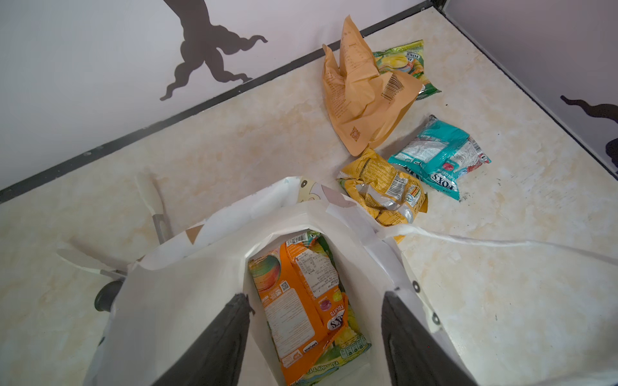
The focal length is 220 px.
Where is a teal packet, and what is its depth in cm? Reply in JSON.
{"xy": [438, 156], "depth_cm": 35.9}
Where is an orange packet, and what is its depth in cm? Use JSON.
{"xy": [301, 301], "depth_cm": 30.0}
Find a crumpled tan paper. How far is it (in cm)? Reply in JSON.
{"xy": [361, 97], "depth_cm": 39.7}
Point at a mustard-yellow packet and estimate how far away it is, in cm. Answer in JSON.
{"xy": [385, 193], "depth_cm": 36.9}
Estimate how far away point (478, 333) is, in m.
0.321
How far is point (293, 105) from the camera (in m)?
0.470
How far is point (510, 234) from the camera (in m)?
0.366
